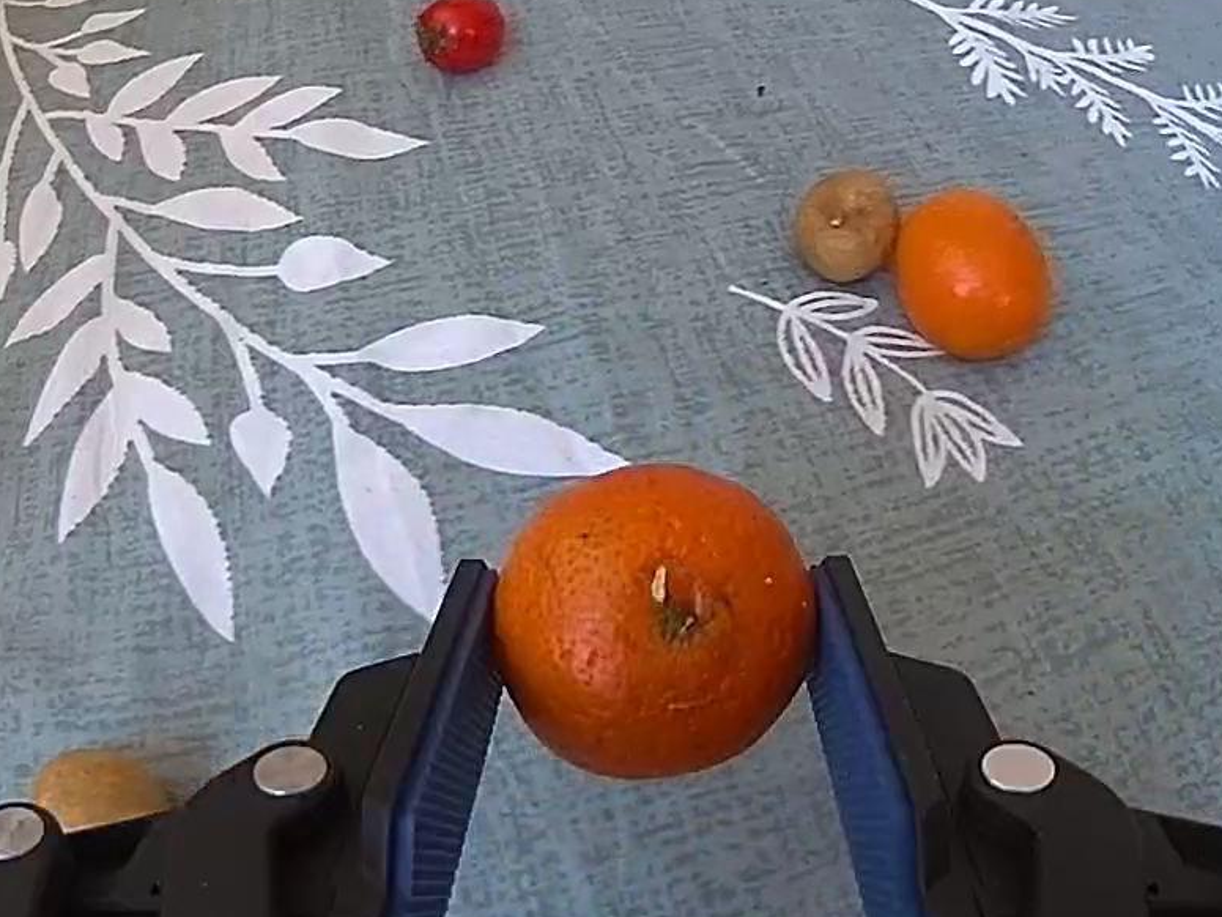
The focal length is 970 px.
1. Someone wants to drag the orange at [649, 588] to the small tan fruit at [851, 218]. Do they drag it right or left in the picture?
right
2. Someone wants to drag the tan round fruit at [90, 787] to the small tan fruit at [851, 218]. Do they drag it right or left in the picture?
right
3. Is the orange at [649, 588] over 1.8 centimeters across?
Yes
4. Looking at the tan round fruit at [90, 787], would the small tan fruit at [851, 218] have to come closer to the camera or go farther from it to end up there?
closer
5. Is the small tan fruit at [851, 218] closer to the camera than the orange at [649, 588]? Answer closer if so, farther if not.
farther
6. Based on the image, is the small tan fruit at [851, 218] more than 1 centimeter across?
Yes
